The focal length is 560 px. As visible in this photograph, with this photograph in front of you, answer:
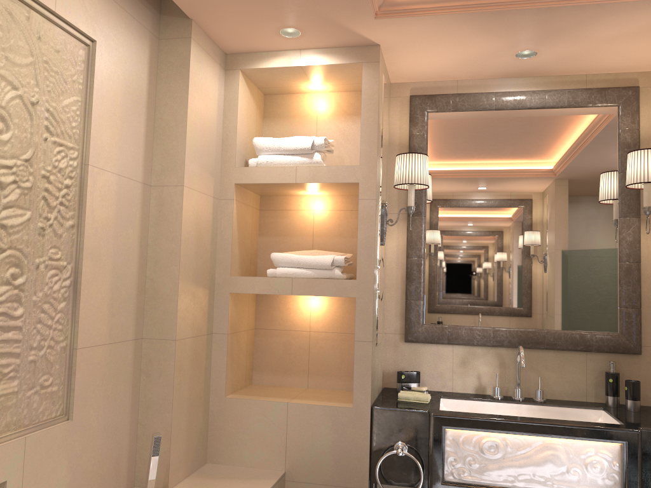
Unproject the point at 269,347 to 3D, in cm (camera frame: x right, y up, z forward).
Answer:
(-30, -55, 299)

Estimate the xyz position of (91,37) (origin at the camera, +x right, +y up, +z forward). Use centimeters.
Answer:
(-82, 73, 198)

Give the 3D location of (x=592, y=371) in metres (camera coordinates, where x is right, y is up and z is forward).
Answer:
(1.31, -0.62, 2.76)

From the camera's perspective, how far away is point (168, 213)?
236 centimetres

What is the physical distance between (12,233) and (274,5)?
1318mm

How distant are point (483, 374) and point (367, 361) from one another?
0.73 m

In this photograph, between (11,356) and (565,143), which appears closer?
(11,356)

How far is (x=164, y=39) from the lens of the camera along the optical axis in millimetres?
2428

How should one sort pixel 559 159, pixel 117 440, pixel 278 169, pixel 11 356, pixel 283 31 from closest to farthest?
pixel 11 356 → pixel 117 440 → pixel 283 31 → pixel 278 169 → pixel 559 159

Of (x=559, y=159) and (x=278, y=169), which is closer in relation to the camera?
(x=278, y=169)

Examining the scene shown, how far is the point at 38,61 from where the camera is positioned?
1764 millimetres

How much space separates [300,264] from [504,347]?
1.13 meters

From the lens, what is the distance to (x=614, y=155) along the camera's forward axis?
280cm

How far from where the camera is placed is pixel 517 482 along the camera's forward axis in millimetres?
2313

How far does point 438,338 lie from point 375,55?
1432 mm

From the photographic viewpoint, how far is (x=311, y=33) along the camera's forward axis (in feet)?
8.25

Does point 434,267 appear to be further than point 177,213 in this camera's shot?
Yes

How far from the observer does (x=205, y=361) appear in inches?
102

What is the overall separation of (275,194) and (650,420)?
2.03 metres

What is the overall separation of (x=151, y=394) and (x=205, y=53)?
4.92 feet

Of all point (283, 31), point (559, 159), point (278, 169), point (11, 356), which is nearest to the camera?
point (11, 356)

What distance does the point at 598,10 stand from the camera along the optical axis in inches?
87.5

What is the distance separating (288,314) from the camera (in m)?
2.98
